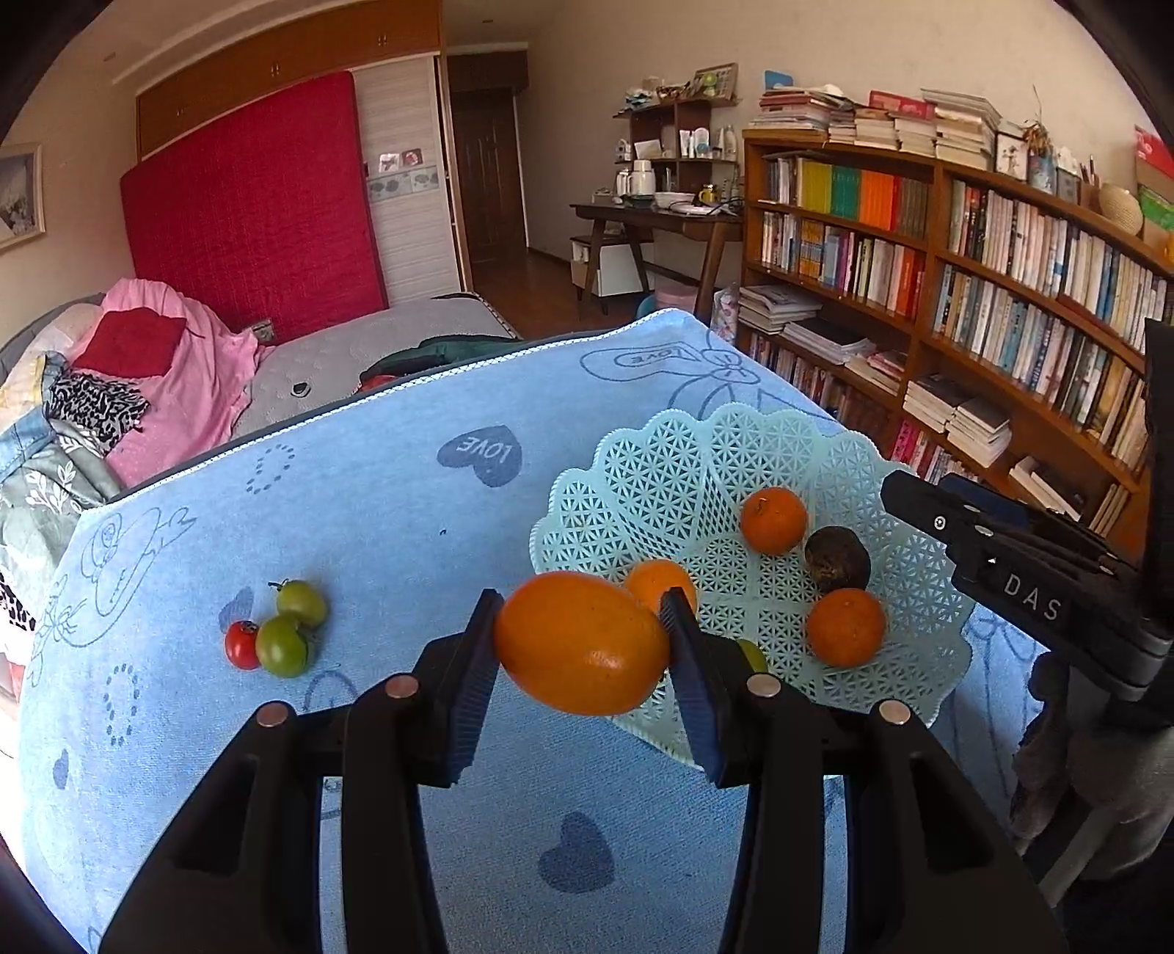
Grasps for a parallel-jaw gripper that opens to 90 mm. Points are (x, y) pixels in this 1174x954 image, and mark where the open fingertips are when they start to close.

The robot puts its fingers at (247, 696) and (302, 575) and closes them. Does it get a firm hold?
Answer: Yes

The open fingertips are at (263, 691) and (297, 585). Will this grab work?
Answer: Yes

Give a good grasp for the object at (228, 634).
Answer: [[249, 688], [326, 585]]

